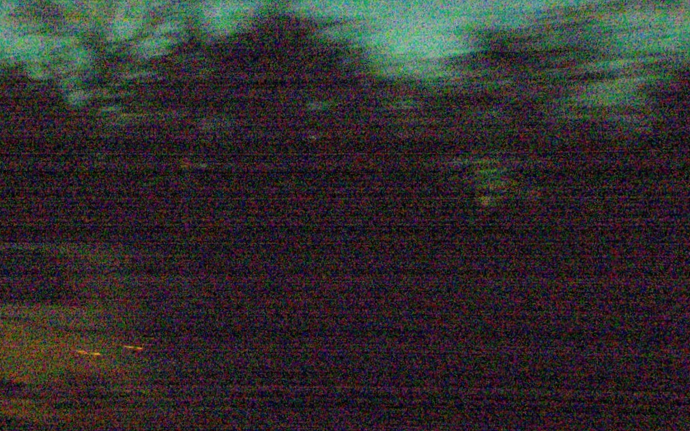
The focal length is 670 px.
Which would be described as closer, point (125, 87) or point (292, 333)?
point (125, 87)

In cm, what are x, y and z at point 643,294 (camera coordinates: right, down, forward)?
(316, 83, 786)

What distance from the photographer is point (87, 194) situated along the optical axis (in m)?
9.71

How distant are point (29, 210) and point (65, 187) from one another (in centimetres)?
125

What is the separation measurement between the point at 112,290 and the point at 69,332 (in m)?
0.41

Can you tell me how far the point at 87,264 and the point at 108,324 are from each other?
0.57 meters

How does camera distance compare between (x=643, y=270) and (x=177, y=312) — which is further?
(x=643, y=270)

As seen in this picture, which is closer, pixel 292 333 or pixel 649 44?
pixel 649 44

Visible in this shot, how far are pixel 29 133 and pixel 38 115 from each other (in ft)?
1.57

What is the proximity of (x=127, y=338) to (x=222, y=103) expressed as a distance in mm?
4331

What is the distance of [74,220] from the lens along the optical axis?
12896 mm

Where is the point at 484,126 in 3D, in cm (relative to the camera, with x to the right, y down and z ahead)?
(175, -110, 911)

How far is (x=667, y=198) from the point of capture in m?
7.17

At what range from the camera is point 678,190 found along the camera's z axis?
649 centimetres

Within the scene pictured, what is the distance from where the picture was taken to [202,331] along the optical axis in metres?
4.96

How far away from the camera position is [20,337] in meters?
4.62

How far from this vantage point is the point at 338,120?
9.01 m

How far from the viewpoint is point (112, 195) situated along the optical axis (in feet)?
33.2

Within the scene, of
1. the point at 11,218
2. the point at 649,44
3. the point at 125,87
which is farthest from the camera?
the point at 11,218

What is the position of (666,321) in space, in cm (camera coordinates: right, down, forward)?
(376, 123, 873)

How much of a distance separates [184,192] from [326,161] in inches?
98.8

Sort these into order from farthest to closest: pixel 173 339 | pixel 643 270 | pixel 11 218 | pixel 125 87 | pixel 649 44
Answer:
1. pixel 11 218
2. pixel 125 87
3. pixel 643 270
4. pixel 649 44
5. pixel 173 339

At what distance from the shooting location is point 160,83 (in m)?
8.65
